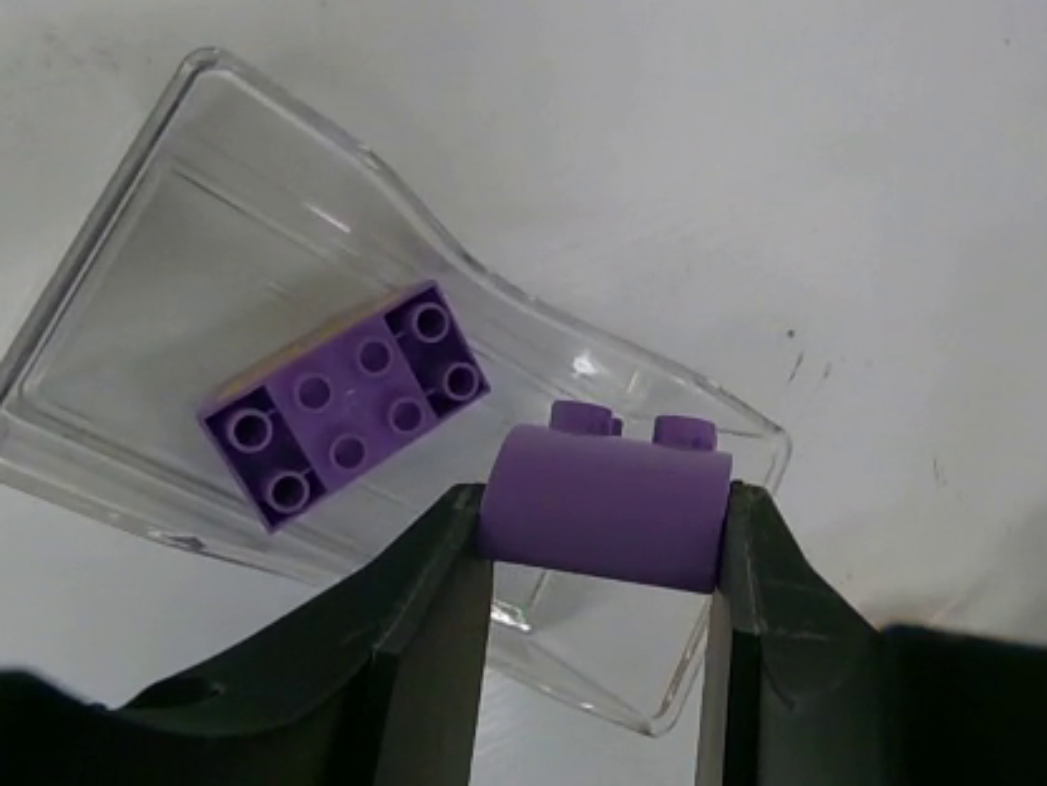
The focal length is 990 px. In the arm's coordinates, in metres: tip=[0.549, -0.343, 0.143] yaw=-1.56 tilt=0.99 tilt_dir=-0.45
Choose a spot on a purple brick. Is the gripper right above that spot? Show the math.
Purple brick: at (610, 505)
Where the gripper would land: (561, 512)
Error right in the image: about -0.006 m (measured in the arm's xy plane; from this camera angle, the point appears right of the landing spot)
Error up in the image: about 0.004 m
Image right, in the arm's axes = (cos(yaw), sin(yaw)) = (cos(-1.56), sin(-1.56)) = (0.011, -1.000)
Image up, in the arm's axes = (-sin(yaw), cos(yaw)) = (1.000, 0.011)
Move = error right * image right + error up * image up = -0.006 * (0.011, -1.000) + 0.004 * (1.000, 0.011) = (0.004, 0.006) m
New position = tip + move = (0.549, -0.343) + (0.004, 0.006) = (0.553, -0.337) m
Length of the move = sqrt(0.004^2 + 0.006^2) = 0.007 m
Lined up (within 0.02 m)? 0.007 < 0.02, so yes
